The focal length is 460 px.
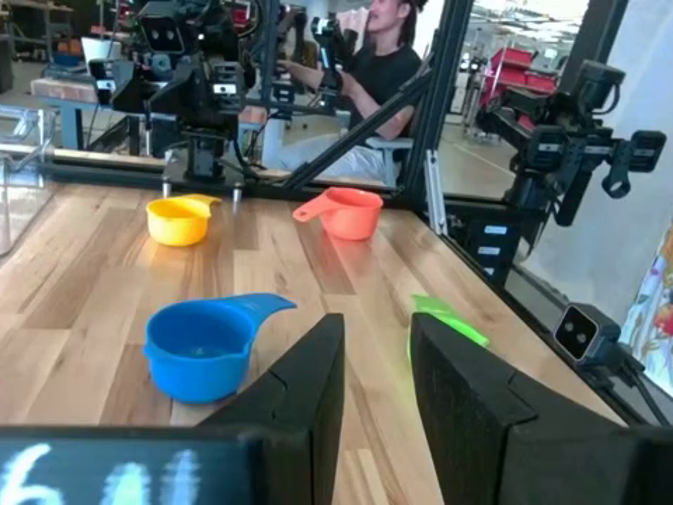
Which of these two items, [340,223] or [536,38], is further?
[536,38]

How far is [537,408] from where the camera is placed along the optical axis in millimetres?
62

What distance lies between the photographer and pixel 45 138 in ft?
2.02

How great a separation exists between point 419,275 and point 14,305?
42.7 cm

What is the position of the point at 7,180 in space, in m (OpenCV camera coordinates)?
(-0.448, -0.098, 0.618)

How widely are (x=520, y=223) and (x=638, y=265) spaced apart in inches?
49.99

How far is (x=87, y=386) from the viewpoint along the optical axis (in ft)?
1.05

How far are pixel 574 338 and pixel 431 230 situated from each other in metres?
0.33

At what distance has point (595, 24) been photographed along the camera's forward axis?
1782 millimetres

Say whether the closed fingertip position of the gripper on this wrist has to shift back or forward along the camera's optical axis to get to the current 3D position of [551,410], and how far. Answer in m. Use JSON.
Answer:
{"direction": "back", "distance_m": 0.047}

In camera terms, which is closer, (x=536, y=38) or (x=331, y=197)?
(x=331, y=197)

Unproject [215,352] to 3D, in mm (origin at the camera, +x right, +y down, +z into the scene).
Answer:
(-97, 80, 362)

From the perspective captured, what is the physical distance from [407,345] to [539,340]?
0.15 meters

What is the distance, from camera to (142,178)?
710 millimetres

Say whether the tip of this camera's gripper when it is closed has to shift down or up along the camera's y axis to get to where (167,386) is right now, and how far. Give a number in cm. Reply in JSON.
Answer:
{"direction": "down", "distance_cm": 7.1}

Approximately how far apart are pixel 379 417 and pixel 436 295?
0.742 feet

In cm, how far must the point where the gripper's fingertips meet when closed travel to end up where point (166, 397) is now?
26.5

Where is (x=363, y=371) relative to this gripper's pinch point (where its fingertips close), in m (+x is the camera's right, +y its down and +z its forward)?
(0.012, 0.080, 0.275)

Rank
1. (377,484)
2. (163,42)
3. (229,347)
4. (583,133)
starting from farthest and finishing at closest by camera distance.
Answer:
(583,133)
(163,42)
(229,347)
(377,484)

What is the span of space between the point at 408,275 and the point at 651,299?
46.63 inches

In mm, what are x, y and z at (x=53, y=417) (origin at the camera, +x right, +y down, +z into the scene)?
(-183, 107, 293)

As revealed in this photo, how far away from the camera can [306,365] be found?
7.6cm

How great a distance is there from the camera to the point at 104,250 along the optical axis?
0.51m

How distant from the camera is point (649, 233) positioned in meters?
1.75

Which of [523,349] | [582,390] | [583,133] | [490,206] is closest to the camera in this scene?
[582,390]

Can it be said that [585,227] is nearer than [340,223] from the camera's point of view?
No

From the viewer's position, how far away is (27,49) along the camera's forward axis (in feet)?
13.44
